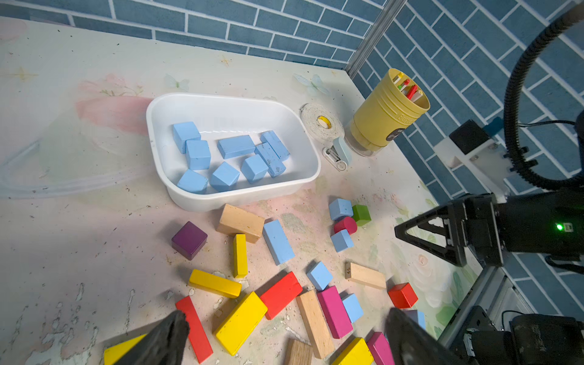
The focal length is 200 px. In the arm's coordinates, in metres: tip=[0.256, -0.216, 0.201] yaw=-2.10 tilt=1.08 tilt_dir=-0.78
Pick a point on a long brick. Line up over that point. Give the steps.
Long brick: pixel (278, 241)
Where the gripper would land: (220, 323)
Gap right in the picture ≈ 0.068 m
Gap up in the picture ≈ 0.099 m
Picture right, in the arm's axes = (cos(yaw), sin(yaw)) = (cos(-2.10), sin(-2.10)) = (-0.505, -0.863)
Picture up, in the arm's axes = (-sin(yaw), cos(yaw)) = (0.863, -0.505)
Move = gap right * picture right + gap up * picture up = 0.068 * (-0.505, -0.863) + 0.099 * (0.863, -0.505) = (0.051, -0.109) m
Goal = tip + move = (0.256, -0.216) + (0.051, -0.109) = (0.307, -0.325) m
Length of the move = sqrt(0.051^2 + (-0.109)^2) = 0.120 m
Lined up before the move (within 0.02 m)? 0.120 >= 0.02, so no
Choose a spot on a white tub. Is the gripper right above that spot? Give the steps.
White tub: pixel (213, 196)
Where the gripper would land: (220, 323)
Gap right in the picture ≈ -0.036 m
Gap up in the picture ≈ 0.123 m
Picture right, in the arm's axes = (cos(yaw), sin(yaw)) = (cos(-2.10), sin(-2.10)) = (-0.505, -0.863)
Picture up, in the arm's axes = (-sin(yaw), cos(yaw)) = (0.863, -0.505)
Move = gap right * picture right + gap up * picture up = -0.036 * (-0.505, -0.863) + 0.123 * (0.863, -0.505) = (0.124, -0.031) m
Goal = tip + move = (0.256, -0.216) + (0.124, -0.031) = (0.380, -0.247) m
Length of the move = sqrt(0.124^2 + (-0.031)^2) = 0.128 m
Lined up (within 0.02 m)? 0.128 >= 0.02, so no
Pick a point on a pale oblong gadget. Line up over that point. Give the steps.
Pale oblong gadget: pixel (339, 153)
Where the gripper would land: (220, 323)
Gap right in the picture ≈ 0.198 m
Gap up in the picture ≈ 0.298 m
Picture right, in the arm's axes = (cos(yaw), sin(yaw)) = (cos(-2.10), sin(-2.10)) = (-0.505, -0.863)
Picture up, in the arm's axes = (-sin(yaw), cos(yaw)) = (0.863, -0.505)
Move = gap right * picture right + gap up * picture up = 0.198 * (-0.505, -0.863) + 0.298 * (0.863, -0.505) = (0.157, -0.321) m
Goal = tip + move = (0.256, -0.216) + (0.157, -0.321) = (0.413, -0.537) m
Length of the move = sqrt(0.157^2 + (-0.321)^2) = 0.357 m
Lined up before the move (within 0.02 m)? 0.357 >= 0.02, so no
